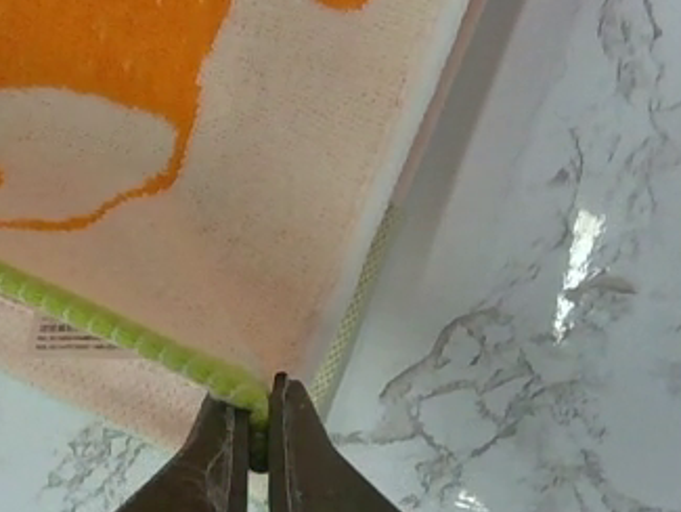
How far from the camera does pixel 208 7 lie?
17.2 centimetres

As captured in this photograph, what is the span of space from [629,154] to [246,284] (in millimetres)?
84

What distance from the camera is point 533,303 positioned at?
179 millimetres

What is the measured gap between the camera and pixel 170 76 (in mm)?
176

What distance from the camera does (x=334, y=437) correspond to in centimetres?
19.2

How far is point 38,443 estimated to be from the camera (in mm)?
209

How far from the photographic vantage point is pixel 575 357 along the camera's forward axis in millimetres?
179

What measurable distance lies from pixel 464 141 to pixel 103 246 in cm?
8.2

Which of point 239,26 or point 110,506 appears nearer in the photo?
point 239,26

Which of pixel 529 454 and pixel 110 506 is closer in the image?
pixel 529 454

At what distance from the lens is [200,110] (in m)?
0.176

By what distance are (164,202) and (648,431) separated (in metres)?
0.116

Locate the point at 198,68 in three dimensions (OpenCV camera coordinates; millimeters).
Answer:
(-31, -40, 174)

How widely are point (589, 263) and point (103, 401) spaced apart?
118 millimetres

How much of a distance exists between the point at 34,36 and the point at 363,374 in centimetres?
10.6

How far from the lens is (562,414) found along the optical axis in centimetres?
18.2

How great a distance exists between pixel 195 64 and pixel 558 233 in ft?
0.277

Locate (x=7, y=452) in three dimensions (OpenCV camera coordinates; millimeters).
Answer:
(-89, 53, 211)

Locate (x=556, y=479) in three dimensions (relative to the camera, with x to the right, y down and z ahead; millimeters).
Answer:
(48, 50, 184)

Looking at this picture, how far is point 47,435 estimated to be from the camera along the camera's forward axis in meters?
0.208
